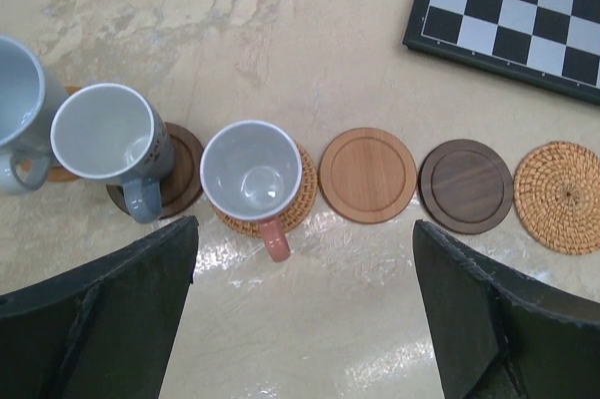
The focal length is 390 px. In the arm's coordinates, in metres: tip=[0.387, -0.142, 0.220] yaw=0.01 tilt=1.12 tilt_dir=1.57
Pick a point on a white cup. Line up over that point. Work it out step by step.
White cup: at (250, 174)
Going straight down, the gripper lands at: (307, 253)
Gap right in the picture ≈ -0.051 m
Gap up in the picture ≈ 0.067 m
Picture right, in the arm's axes = (cos(yaw), sin(yaw)) = (cos(0.01), sin(0.01)) = (1.000, 0.010)
Picture up, in the arm's axes = (-sin(yaw), cos(yaw)) = (-0.010, 1.000)
Move = gap right · picture right + gap up · picture up = -0.051 · (1.000, 0.010) + 0.067 · (-0.010, 1.000) = (-0.052, 0.066) m
New position = tip + move = (0.387, -0.142) + (-0.052, 0.066) = (0.335, -0.076) m
Length of the move = √((-0.052)² + 0.066²) = 0.084 m
Lined up to begin with (within 0.02 m)? 0.084 ≥ 0.02, so no
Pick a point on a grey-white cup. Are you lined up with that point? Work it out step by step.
Grey-white cup: at (107, 133)
Going straight down, the gripper lands at: (307, 253)
Gap right in the picture ≈ -0.158 m
Gap up in the picture ≈ 0.088 m
Picture right, in the arm's axes = (cos(yaw), sin(yaw)) = (cos(0.01), sin(0.01)) = (1.000, 0.010)
Picture up, in the arm's axes = (-sin(yaw), cos(yaw)) = (-0.010, 1.000)
Move = gap right · picture right + gap up · picture up = -0.158 · (1.000, 0.010) + 0.088 · (-0.010, 1.000) = (-0.159, 0.086) m
New position = tip + move = (0.387, -0.142) + (-0.159, 0.086) = (0.228, -0.056) m
Length of the move = √((-0.159)² + 0.086²) = 0.181 m
Lined up (within 0.02 m)? 0.181 ≥ 0.02, so no
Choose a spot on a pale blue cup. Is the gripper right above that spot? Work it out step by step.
Pale blue cup: at (15, 115)
Going straight down, the gripper lands at: (307, 253)
Gap right in the picture ≈ -0.238 m
Gap up in the picture ≈ 0.106 m
Picture right, in the arm's axes = (cos(yaw), sin(yaw)) = (cos(0.01), sin(0.01)) = (1.000, 0.010)
Picture up, in the arm's axes = (-sin(yaw), cos(yaw)) = (-0.010, 1.000)
Move = gap right · picture right + gap up · picture up = -0.238 · (1.000, 0.010) + 0.106 · (-0.010, 1.000) = (-0.239, 0.104) m
New position = tip + move = (0.387, -0.142) + (-0.239, 0.104) = (0.148, -0.038) m
Length of the move = √((-0.239)² + 0.104²) = 0.261 m
Lined up (within 0.02 m)? 0.261 ≥ 0.02, so no
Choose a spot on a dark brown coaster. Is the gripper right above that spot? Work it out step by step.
Dark brown coaster: at (184, 174)
Going straight down, the gripper lands at: (307, 253)
Gap right in the picture ≈ -0.110 m
Gap up in the picture ≈ 0.067 m
Picture right, in the arm's axes = (cos(yaw), sin(yaw)) = (cos(0.01), sin(0.01)) = (1.000, 0.010)
Picture up, in the arm's axes = (-sin(yaw), cos(yaw)) = (-0.010, 1.000)
Move = gap right · picture right + gap up · picture up = -0.110 · (1.000, 0.010) + 0.067 · (-0.010, 1.000) = (-0.111, 0.066) m
New position = tip + move = (0.387, -0.142) + (-0.111, 0.066) = (0.276, -0.076) m
Length of the move = √((-0.111)² + 0.066²) = 0.129 m
Lined up (within 0.02 m)? 0.129 ≥ 0.02, so no
